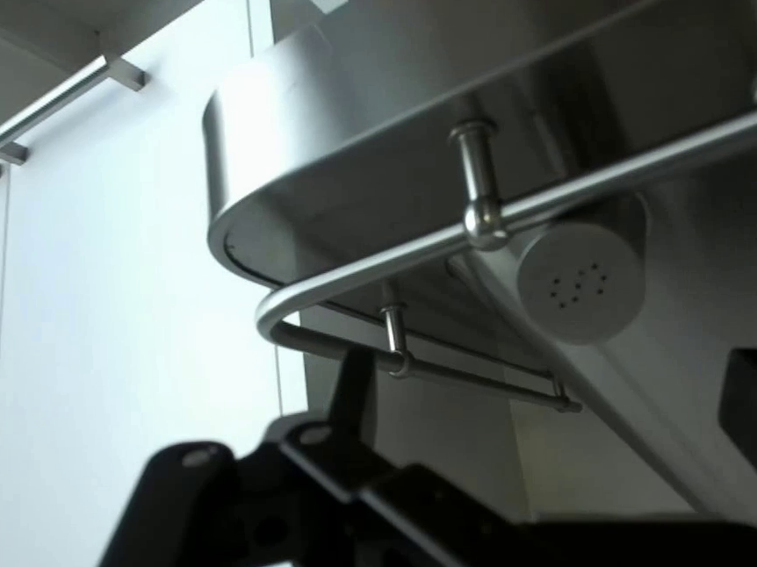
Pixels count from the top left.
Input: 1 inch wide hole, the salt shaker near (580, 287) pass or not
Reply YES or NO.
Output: NO
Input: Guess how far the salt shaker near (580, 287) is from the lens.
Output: Roughly 7.3 inches
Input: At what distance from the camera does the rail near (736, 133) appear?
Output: Roughly 6.0 inches
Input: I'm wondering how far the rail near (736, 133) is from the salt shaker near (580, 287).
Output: Roughly 2.2 inches
